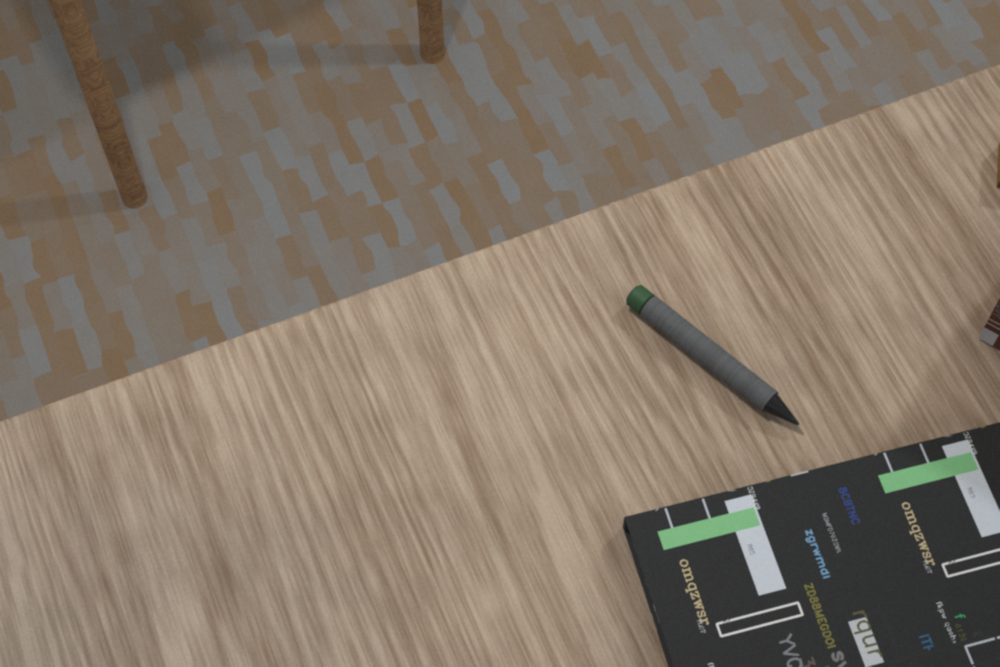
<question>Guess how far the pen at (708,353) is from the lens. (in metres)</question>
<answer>0.65m</answer>
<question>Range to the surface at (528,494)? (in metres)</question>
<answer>0.63m</answer>
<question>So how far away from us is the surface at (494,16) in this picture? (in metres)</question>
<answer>1.92m</answer>
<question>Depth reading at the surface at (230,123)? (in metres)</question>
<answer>1.84m</answer>
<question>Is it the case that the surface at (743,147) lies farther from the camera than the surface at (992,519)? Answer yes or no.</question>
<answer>yes</answer>
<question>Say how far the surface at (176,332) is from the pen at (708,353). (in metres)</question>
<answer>1.14m</answer>
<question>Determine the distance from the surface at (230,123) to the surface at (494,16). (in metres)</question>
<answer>0.34m</answer>
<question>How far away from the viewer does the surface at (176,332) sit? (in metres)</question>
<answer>1.71m</answer>
